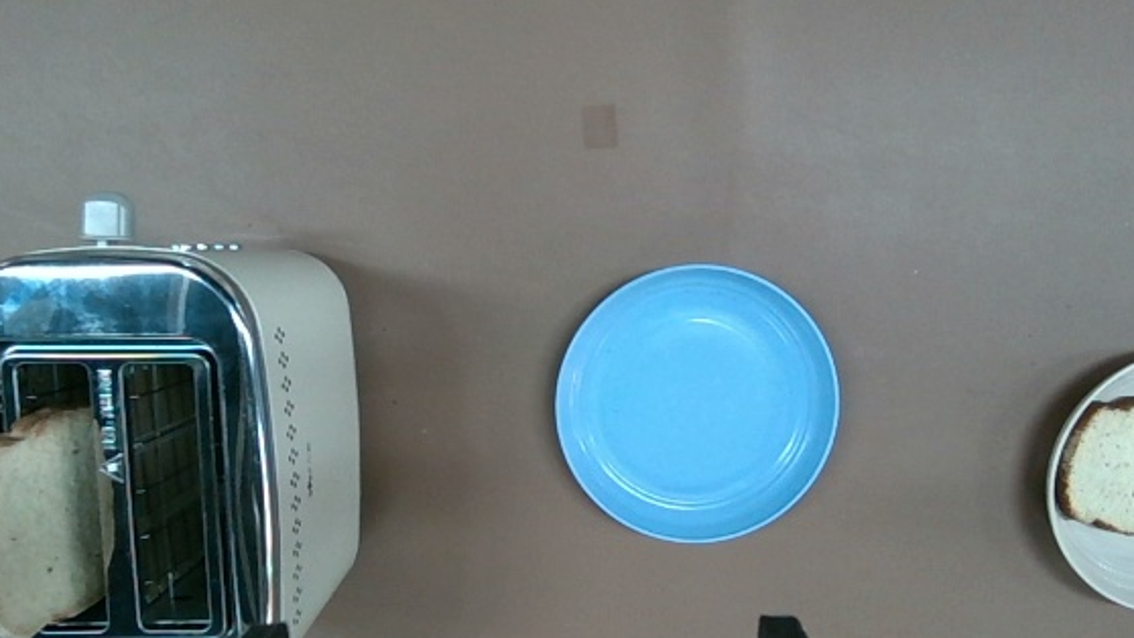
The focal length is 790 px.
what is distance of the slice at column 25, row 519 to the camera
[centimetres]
I'd say 37 centimetres.
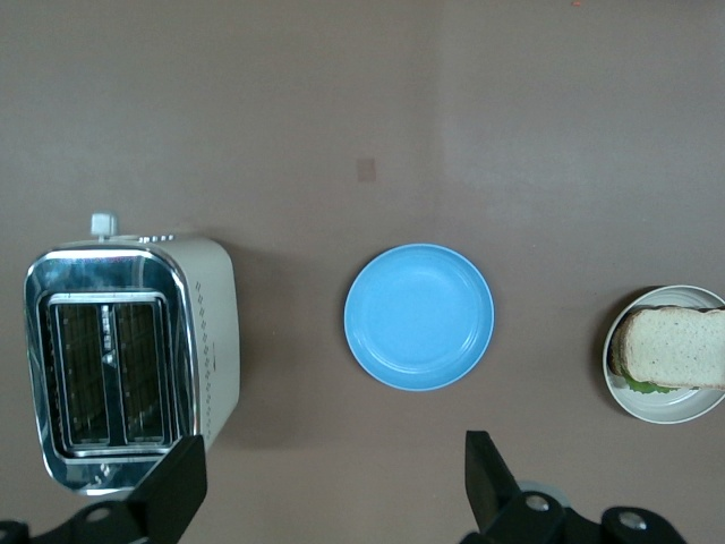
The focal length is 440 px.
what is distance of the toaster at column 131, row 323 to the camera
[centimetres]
I'd say 42 centimetres.
